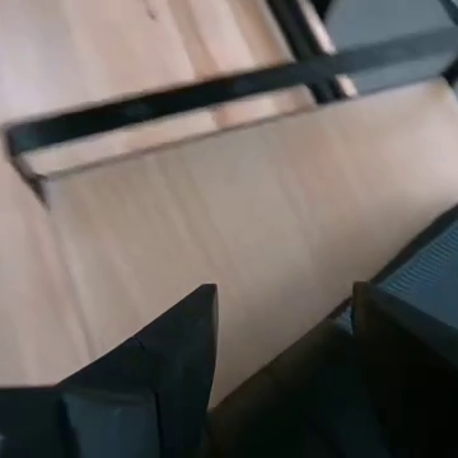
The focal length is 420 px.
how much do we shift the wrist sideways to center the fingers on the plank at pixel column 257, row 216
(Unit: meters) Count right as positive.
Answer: -0.008
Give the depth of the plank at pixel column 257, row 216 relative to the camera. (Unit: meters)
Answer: 0.164
